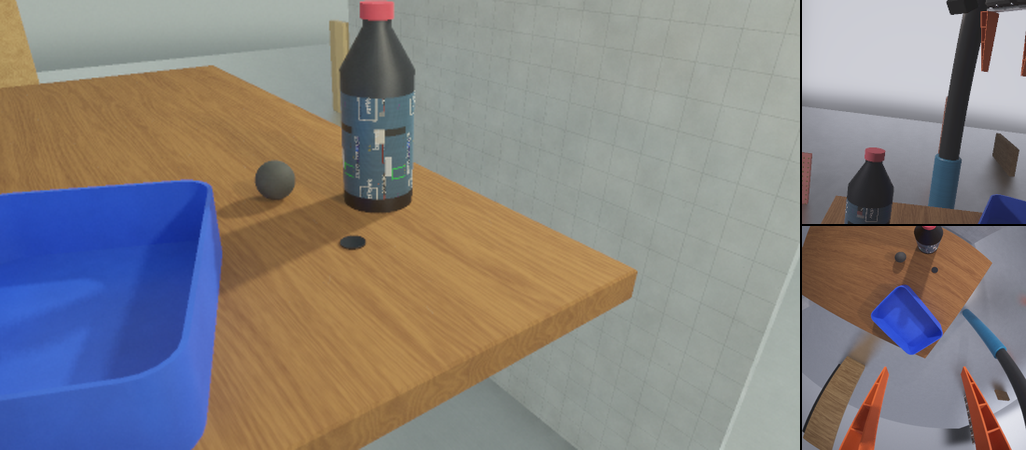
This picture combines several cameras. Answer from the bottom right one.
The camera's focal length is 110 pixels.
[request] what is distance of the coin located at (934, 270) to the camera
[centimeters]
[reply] 32.5 cm or so.
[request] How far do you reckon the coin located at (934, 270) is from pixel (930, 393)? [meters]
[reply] It's about 2.009 m.
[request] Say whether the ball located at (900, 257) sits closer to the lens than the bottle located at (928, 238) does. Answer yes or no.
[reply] no
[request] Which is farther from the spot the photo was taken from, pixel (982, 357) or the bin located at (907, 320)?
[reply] Pixel (982, 357) is farther.
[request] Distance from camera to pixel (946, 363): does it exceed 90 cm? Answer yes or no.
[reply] yes
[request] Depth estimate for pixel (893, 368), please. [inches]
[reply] Depth: 61.0 in.
